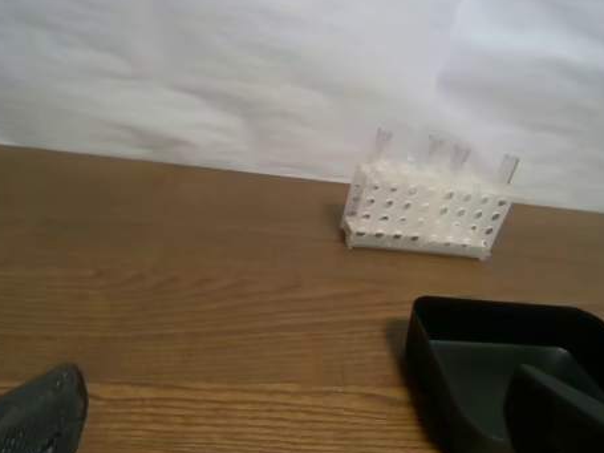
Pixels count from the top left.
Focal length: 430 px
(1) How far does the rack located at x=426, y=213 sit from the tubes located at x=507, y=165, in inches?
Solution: 10.8
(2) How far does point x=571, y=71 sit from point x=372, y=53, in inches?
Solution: 11.7
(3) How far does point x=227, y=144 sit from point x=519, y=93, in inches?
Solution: 17.0
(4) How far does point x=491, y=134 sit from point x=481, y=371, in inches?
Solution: 16.6
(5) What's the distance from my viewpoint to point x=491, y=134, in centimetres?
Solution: 66.2
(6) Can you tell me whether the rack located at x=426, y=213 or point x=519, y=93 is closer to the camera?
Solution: rack located at x=426, y=213
